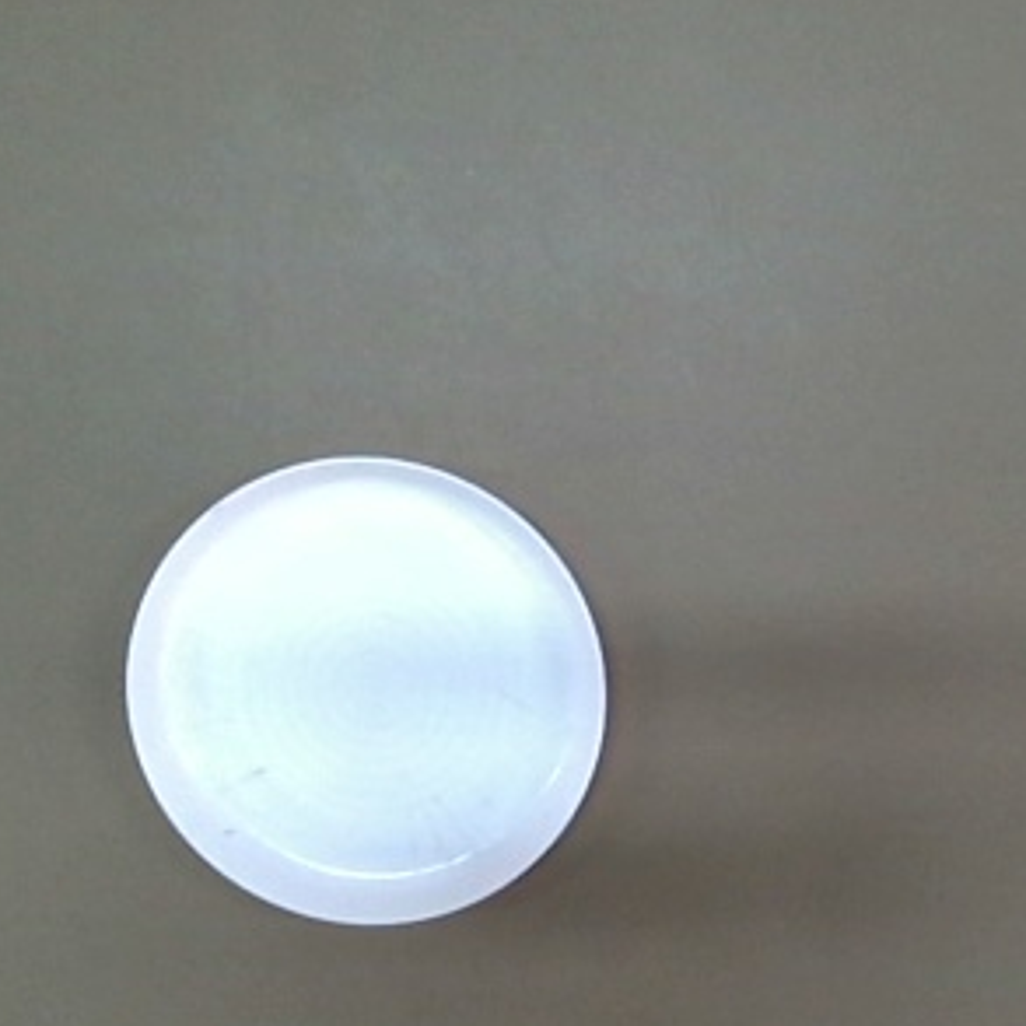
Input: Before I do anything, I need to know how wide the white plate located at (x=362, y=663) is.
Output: 18.5 cm
